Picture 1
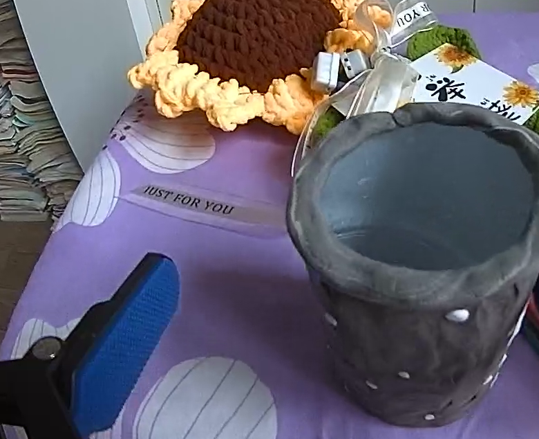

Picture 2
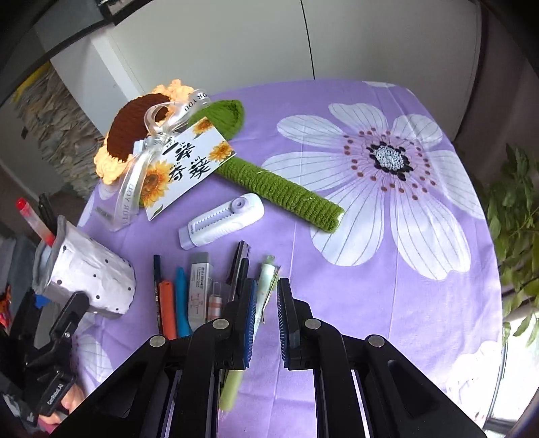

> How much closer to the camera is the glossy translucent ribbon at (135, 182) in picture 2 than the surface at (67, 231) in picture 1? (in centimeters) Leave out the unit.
7.6
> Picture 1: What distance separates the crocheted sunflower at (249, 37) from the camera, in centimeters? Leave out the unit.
27.2
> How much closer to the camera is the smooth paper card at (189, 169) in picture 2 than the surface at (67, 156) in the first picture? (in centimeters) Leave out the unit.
71.7
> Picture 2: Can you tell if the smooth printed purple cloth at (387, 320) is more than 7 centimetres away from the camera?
Yes.
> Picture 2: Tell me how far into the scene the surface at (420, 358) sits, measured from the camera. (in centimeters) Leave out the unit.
9.7
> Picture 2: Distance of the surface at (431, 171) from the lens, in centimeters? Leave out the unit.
16.4
